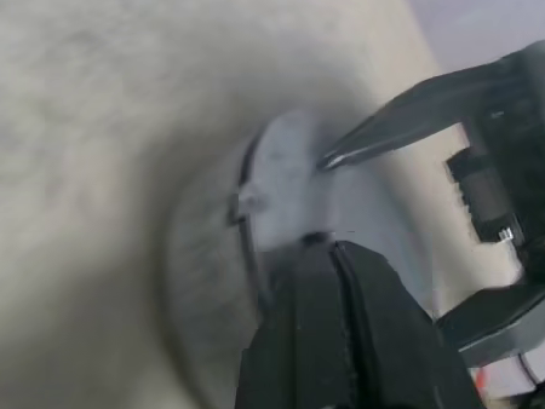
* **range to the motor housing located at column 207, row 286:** 10.9 centimetres
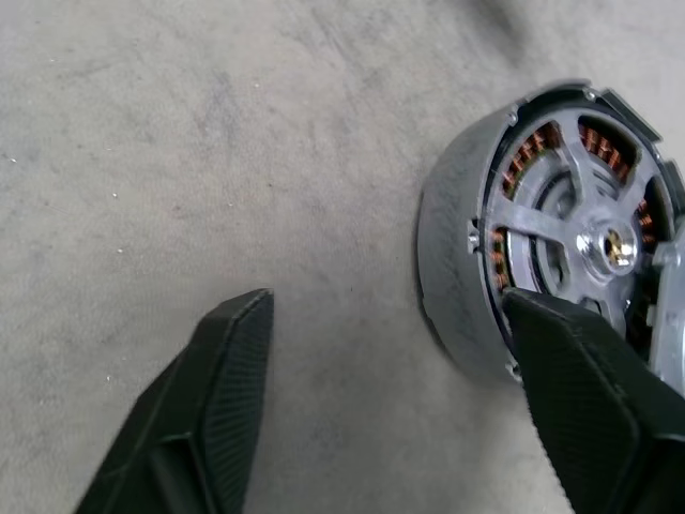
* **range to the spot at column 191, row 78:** 10.4 centimetres
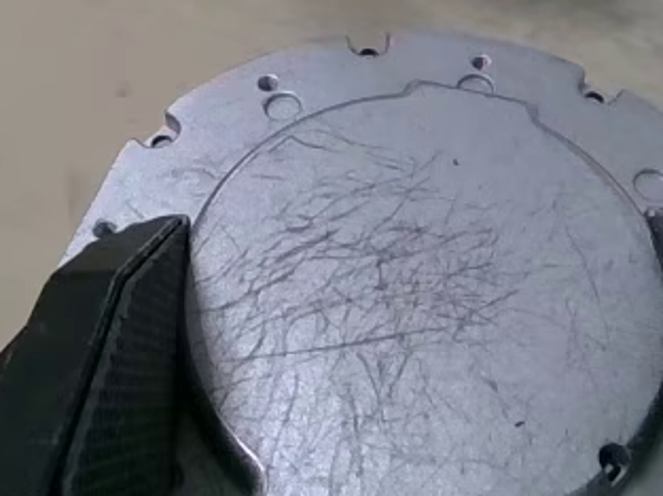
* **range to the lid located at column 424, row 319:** 9.7 centimetres
